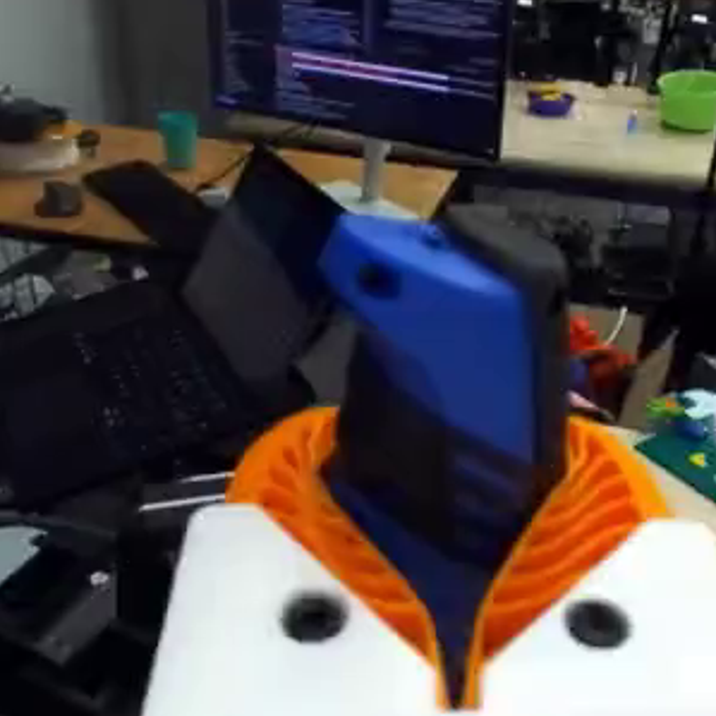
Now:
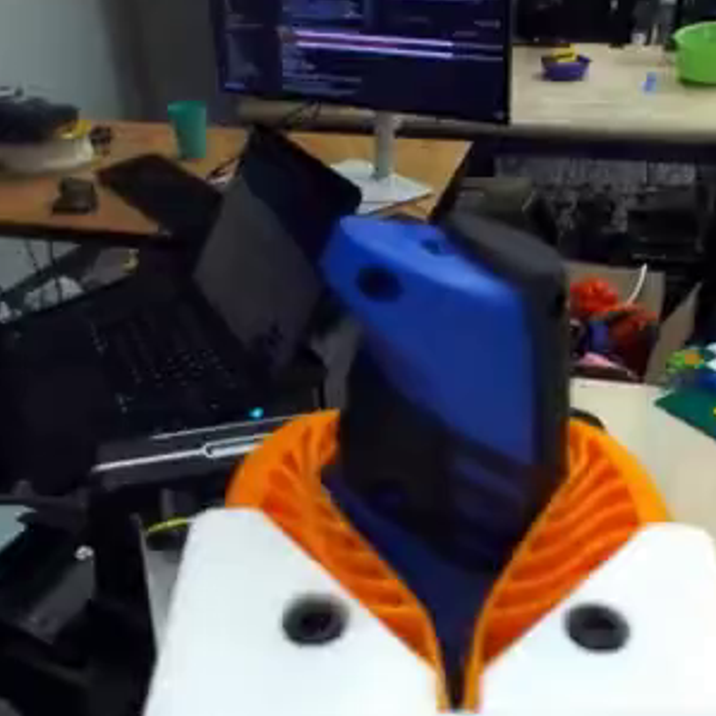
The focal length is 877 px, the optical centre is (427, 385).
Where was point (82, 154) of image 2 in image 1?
[68, 157]
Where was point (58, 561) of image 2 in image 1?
[71, 585]
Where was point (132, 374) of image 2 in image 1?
[118, 388]
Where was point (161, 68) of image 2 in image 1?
[148, 73]
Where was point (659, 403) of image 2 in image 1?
[638, 447]
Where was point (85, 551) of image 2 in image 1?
[99, 577]
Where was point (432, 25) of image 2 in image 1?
[428, 57]
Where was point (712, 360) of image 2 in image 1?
[689, 408]
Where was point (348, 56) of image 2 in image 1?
[343, 81]
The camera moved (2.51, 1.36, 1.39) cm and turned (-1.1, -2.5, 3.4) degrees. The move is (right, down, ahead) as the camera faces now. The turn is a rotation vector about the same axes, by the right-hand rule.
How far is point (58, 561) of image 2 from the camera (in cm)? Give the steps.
In image 1: (71, 585)
Lens distortion: small
Corrected for the turn = (71, 585) rotated by (1.1, 2.5, -3.4) degrees = (128, 583)
Parallax in x = 128 - 58 = 70 px
Pixels from centre = 128 - 427 = -299 px
Depth = (focal length * move right - pixels from centre * move ahead) / parallax = (877 * 2.51 - (-299) * 1.39) / 70 = (2201.27 - (-415.61)) / 70 = 2616.88 / 70 = 37.4 cm
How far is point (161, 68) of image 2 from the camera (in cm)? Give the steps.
In image 1: (148, 73)
Lens distortion: small
Corrected for the turn = (148, 73) rotated by (1.1, 2.5, -3.4) degrees = (170, 74)
Parallax in x = 170 - 161 = 9 px, too small to triangulate
Depth by eye: about 307.6 cm
